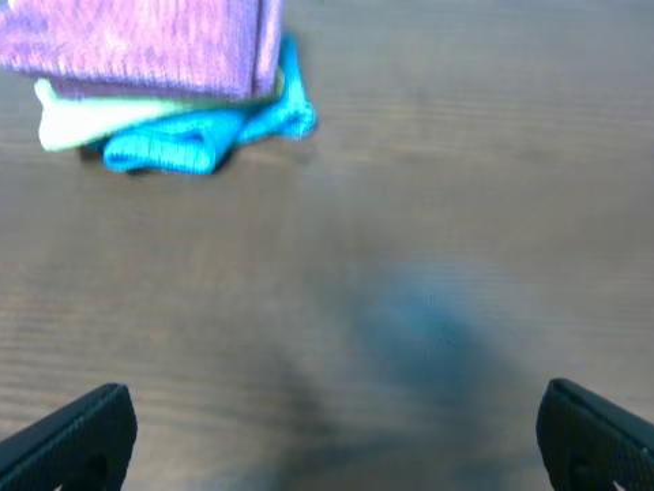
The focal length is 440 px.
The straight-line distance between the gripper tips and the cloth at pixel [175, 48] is 22cm.
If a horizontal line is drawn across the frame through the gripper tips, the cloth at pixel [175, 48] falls above it.
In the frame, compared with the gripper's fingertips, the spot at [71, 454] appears lower.
